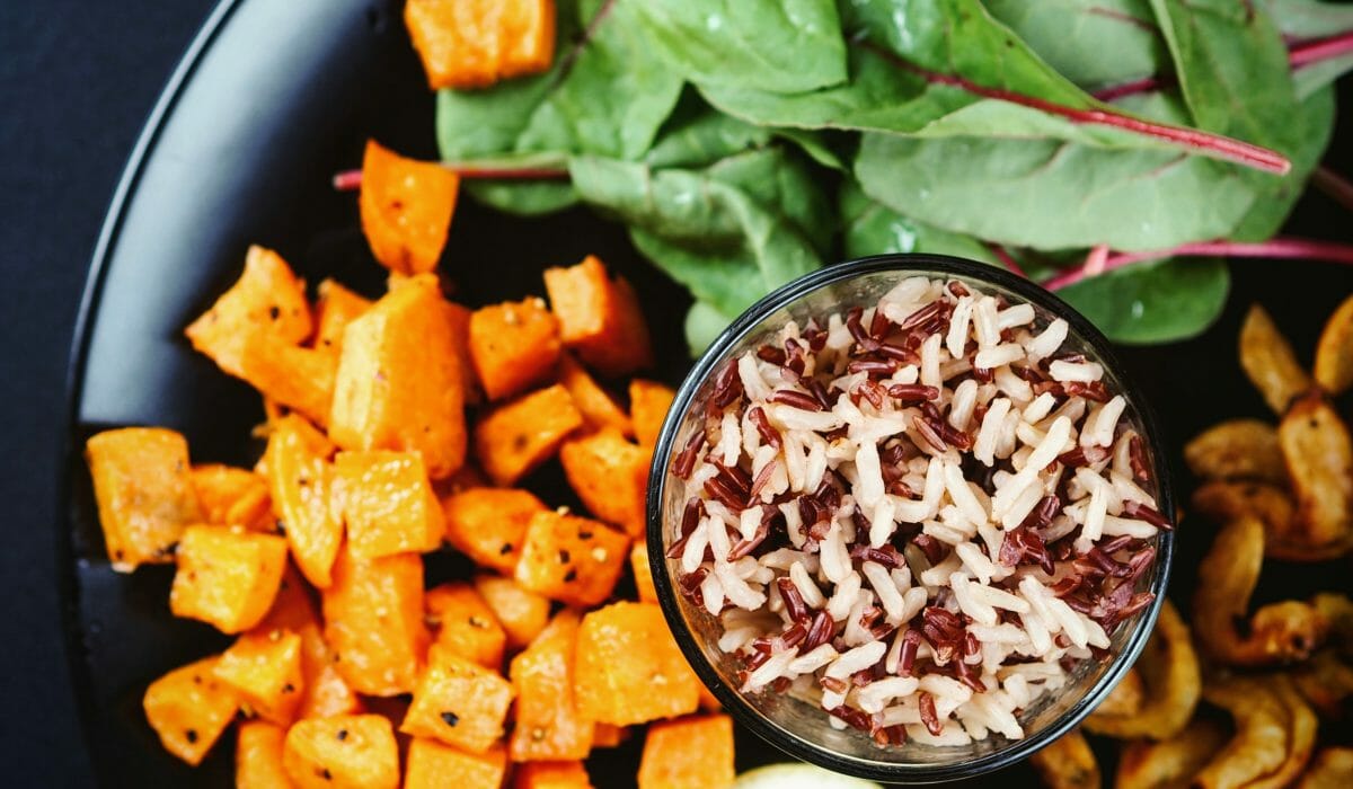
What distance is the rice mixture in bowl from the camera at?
28.0 cm.
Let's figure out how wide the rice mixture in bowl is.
7.8 cm.
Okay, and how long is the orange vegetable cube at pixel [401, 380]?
3.5 cm.
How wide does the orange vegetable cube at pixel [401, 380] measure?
2.2 cm.
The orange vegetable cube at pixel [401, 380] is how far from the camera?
32.0 cm.
